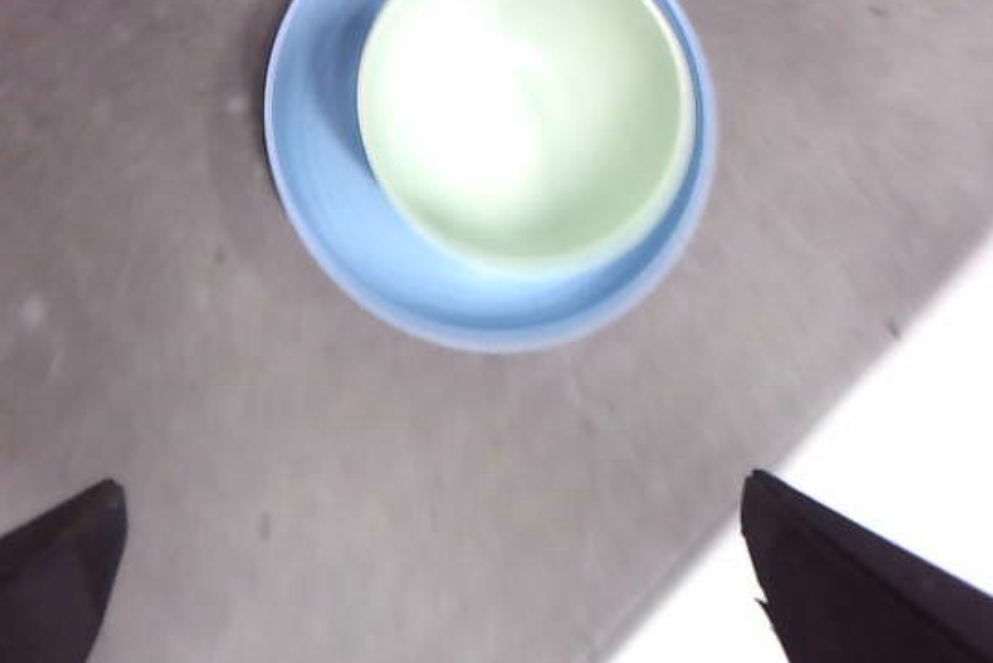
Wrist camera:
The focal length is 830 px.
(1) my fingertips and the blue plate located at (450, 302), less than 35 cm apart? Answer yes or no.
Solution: yes
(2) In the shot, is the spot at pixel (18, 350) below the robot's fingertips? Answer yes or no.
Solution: no
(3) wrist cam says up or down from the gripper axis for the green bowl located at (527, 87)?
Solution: up
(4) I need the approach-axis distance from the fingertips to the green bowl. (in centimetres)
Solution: around 30 cm
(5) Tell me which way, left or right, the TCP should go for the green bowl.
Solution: right
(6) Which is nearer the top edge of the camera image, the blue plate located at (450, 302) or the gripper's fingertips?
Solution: the blue plate located at (450, 302)
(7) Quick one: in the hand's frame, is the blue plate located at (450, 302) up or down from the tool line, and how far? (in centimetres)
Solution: down: 6 cm
